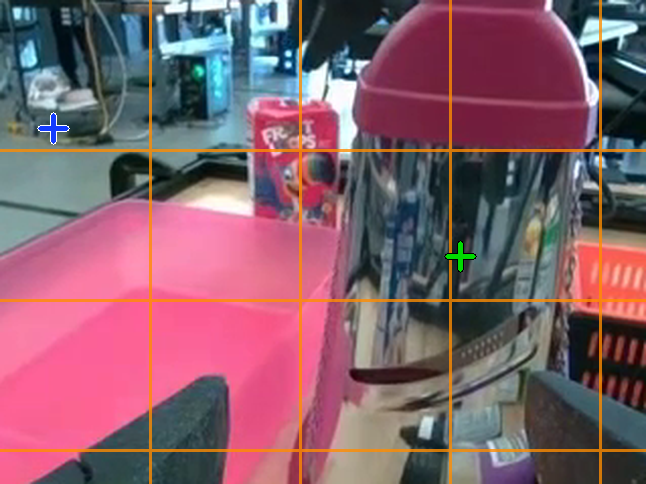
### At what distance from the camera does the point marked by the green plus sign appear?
about 22cm

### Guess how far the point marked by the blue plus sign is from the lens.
about 418cm

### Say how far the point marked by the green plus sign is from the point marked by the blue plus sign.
about 439cm

